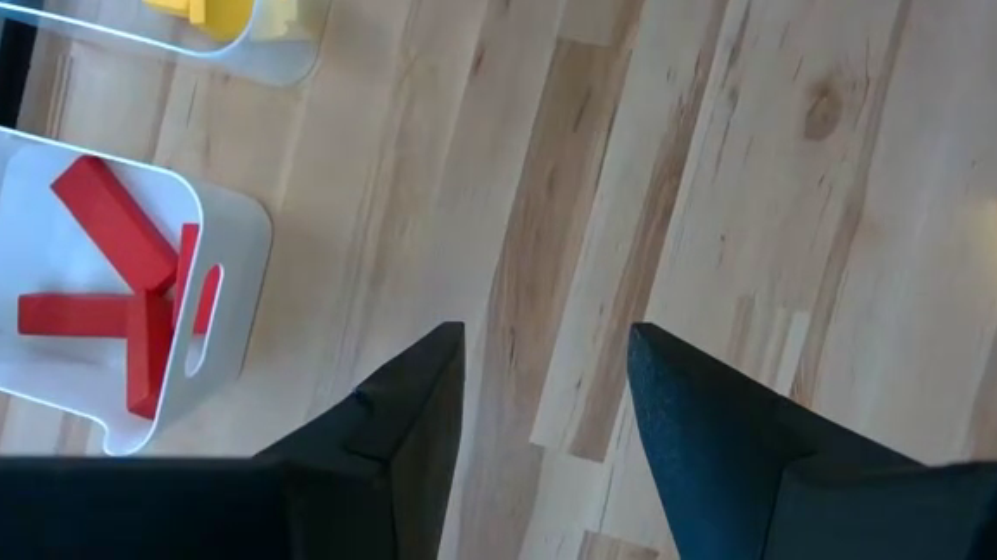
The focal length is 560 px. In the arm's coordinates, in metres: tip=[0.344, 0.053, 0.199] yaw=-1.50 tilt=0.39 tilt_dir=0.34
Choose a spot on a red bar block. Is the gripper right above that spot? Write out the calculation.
Red bar block: pixel (92, 194)
Spot straight below the gripper: (565, 295)
Error right in the picture ≈ -0.277 m
Error up in the picture ≈ 0.062 m
Picture right, in the arm's axes = (cos(yaw), sin(yaw)) = (cos(-1.50), sin(-1.50)) = (0.071, -0.997)
Picture up, in the arm's axes = (-sin(yaw), cos(yaw)) = (0.997, 0.071)
Move = error right × picture right + error up × picture up = -0.277 × (0.071, -0.997) + 0.062 × (0.997, 0.071) = (0.042, 0.281) m
New position = tip + move = (0.344, 0.053) + (0.042, 0.281) = (0.386, 0.334) m
Length of the move = √(0.042² + 0.281²) = 0.284 m
Lined up (within 0.02 m)? 0.284 ≥ 0.02, so no
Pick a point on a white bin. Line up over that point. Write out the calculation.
White bin: pixel (23, 251)
Spot straight below the gripper: (565, 295)
Error right in the picture ≈ -0.336 m
Error up in the picture ≈ 0.029 m
Picture right, in the arm's axes = (cos(yaw), sin(yaw)) = (cos(-1.50), sin(-1.50)) = (0.071, -0.997)
Picture up, in the arm's axes = (-sin(yaw), cos(yaw)) = (0.997, 0.071)
Move = error right × picture right + error up × picture up = -0.336 × (0.071, -0.997) + 0.029 × (0.997, 0.071) = (0.005, 0.337) m
New position = tip + move = (0.344, 0.053) + (0.005, 0.337) = (0.349, 0.390) m
Length of the move = √(0.005² + 0.337²) = 0.337 m
Lined up before moving (within 0.02 m)? 0.337 ≥ 0.02, so no
